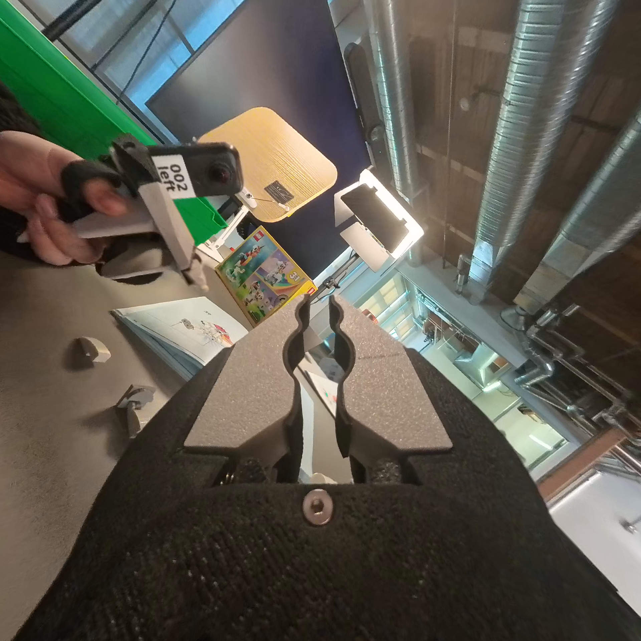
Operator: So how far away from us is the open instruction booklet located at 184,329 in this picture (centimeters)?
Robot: 27.2 centimeters.
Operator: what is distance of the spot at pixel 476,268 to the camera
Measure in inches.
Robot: Approximately 150.4 inches.
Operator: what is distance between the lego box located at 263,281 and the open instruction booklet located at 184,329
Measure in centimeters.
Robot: 27.8 centimeters
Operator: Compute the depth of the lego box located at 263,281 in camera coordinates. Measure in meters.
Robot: I'd say 0.534 meters.
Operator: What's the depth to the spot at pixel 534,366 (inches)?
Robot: Close to 176.6 inches.
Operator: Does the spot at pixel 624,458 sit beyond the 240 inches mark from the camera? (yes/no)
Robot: No
